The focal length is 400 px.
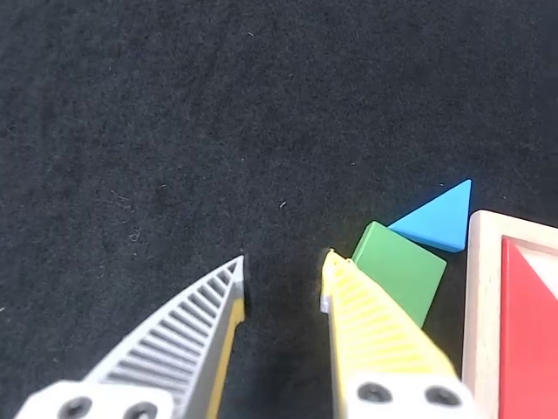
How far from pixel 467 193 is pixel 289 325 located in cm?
9.7

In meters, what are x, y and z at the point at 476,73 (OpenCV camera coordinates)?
(0.108, -0.068, 0.208)

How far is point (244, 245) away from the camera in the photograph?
16.5 cm

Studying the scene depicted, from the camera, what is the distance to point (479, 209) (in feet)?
0.60

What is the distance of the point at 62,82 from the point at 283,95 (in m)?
0.10

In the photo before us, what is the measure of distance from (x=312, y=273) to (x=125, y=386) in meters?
0.10

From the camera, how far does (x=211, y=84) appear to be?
0.617ft

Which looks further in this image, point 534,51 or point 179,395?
point 534,51

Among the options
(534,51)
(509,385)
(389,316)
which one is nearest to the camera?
(389,316)

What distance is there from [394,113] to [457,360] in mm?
114

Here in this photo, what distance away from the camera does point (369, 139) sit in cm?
18.8

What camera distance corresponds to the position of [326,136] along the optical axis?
0.19m

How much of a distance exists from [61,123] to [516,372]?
21.1 cm

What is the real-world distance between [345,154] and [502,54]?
0.365 ft

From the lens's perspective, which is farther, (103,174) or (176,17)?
(176,17)

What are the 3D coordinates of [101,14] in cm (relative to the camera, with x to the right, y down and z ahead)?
(-8.1, -9.2, 19.3)

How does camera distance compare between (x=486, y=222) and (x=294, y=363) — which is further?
(x=486, y=222)

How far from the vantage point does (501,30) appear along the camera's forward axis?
0.22 meters

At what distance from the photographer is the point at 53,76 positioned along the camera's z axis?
17.9 centimetres

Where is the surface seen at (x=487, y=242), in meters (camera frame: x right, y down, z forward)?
(0.093, 0.016, 0.170)

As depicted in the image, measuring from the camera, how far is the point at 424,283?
0.16 metres

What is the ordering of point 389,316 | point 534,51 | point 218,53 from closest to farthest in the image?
point 389,316 < point 218,53 < point 534,51

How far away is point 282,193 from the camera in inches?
6.86
